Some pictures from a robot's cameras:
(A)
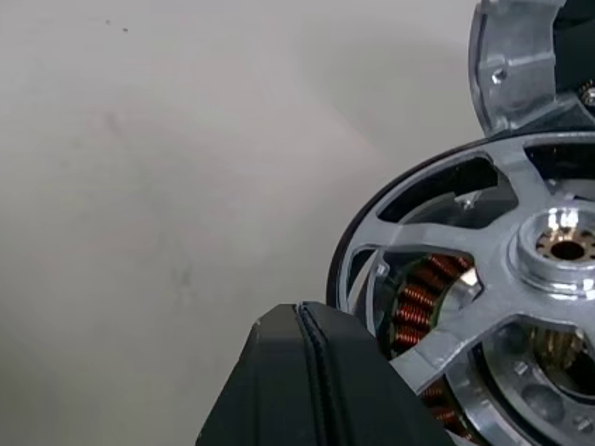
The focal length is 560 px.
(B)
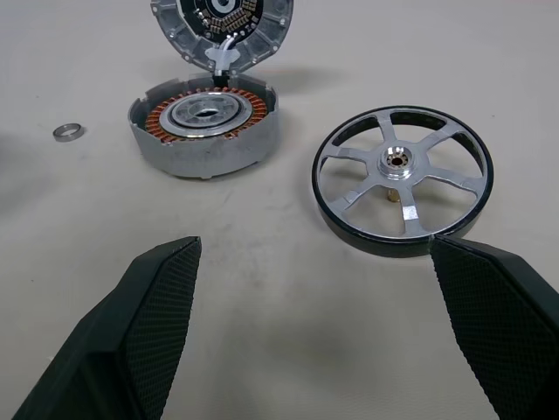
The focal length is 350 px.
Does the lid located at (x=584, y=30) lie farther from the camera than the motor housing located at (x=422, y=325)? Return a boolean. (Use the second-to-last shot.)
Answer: True
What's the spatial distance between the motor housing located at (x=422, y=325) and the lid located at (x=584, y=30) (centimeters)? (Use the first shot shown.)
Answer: 7.8
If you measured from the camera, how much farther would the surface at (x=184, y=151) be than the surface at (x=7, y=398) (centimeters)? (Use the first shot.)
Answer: 7.5
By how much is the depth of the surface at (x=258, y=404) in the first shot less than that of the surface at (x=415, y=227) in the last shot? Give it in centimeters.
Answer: 8.6
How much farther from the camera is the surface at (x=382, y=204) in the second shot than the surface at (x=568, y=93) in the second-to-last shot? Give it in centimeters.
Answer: 4.9
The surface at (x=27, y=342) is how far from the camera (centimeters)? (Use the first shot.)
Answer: 11.1
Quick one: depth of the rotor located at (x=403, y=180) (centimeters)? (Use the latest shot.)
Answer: 16.2
